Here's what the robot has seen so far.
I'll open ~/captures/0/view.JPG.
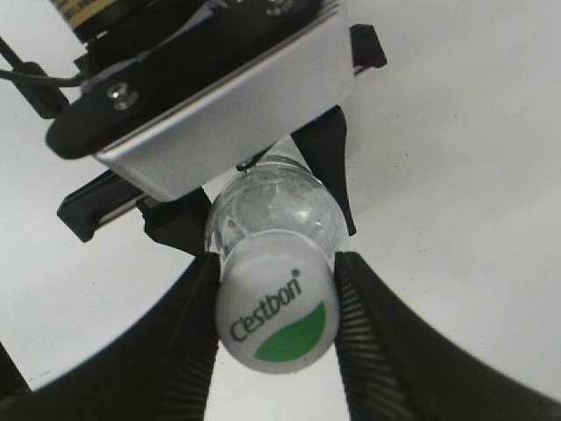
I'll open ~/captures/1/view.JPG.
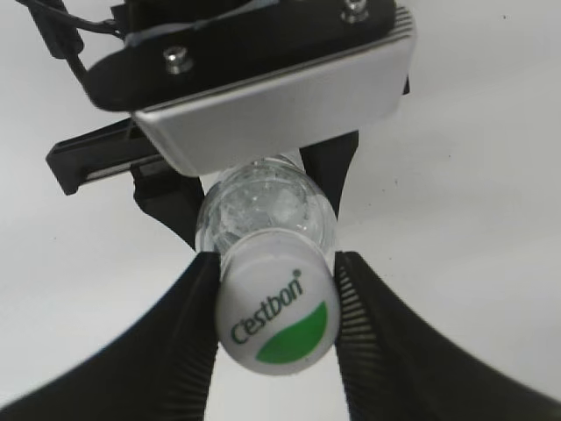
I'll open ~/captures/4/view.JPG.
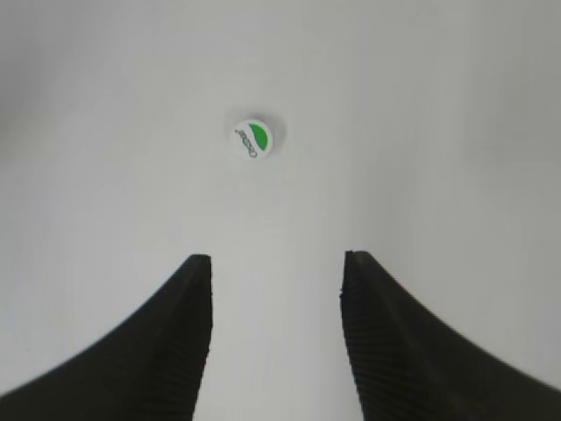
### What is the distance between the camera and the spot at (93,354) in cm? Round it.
7

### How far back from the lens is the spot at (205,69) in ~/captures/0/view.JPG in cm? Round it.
10

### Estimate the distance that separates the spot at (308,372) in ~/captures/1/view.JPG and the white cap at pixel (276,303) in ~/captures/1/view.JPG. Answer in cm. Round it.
22

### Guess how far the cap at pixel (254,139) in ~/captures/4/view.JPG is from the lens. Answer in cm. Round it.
29

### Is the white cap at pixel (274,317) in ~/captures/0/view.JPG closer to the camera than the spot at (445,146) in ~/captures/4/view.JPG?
Yes

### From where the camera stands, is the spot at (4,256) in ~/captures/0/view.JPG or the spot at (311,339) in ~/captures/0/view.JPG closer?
spot at (311,339) in ~/captures/0/view.JPG

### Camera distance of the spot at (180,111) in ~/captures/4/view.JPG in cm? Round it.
30

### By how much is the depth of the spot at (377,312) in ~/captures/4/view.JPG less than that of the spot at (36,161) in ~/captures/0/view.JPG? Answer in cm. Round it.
19

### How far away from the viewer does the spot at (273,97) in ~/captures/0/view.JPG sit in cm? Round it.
10

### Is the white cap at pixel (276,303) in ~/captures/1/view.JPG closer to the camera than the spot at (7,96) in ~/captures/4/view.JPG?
Yes

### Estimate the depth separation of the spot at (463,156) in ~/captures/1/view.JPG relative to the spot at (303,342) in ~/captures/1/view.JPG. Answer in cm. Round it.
18

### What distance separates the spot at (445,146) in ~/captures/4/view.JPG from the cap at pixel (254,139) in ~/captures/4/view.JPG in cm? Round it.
13

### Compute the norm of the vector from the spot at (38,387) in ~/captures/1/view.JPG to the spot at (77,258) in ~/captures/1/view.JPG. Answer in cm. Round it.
9

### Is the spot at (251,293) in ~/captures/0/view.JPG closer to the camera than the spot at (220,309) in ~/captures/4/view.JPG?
Yes

